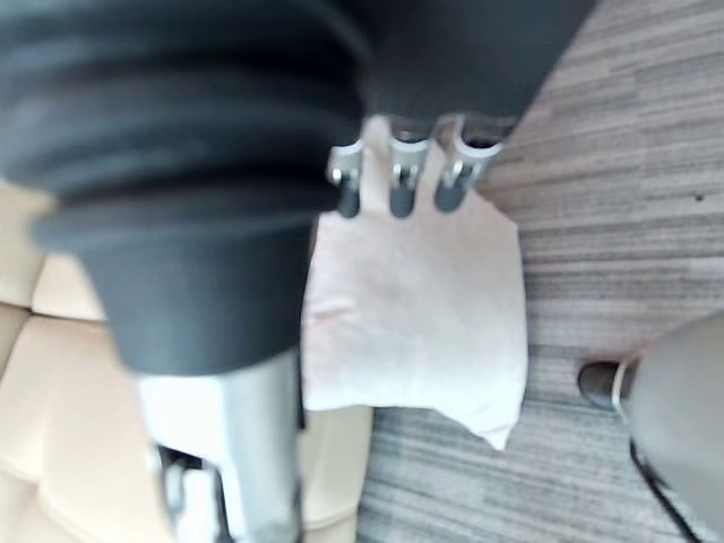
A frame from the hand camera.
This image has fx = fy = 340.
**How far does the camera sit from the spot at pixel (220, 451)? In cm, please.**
5.9 cm

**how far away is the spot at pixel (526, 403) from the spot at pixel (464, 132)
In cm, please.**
52.4 cm

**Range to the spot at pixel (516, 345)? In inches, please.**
18.8 in

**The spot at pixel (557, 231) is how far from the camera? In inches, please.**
22.4 in

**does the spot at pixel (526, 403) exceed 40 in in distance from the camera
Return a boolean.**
false

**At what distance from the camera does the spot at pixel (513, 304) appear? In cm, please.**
49.2 cm

